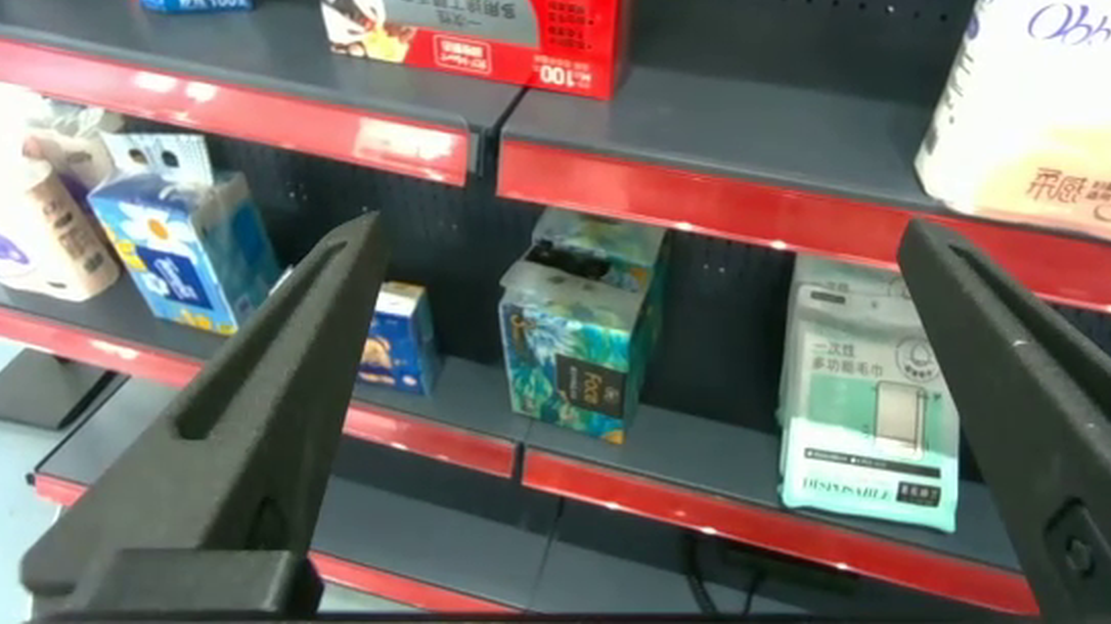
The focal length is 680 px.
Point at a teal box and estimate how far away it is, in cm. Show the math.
Pixel: (185, 232)
Edge pixels: (131, 276), (256, 213)
Size in pixels = √((256 − 131)² + (276 − 213)²) = 140 px
Physical size ≈ 15.1 cm
Distance = focal length × physical size / size in pixels = 680 × 15.1 / 140 = 73.3 cm
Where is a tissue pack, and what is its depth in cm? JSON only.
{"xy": [400, 357], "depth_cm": 68.2}
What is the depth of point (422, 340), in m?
0.69
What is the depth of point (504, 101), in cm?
48.4
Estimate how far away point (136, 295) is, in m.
0.80
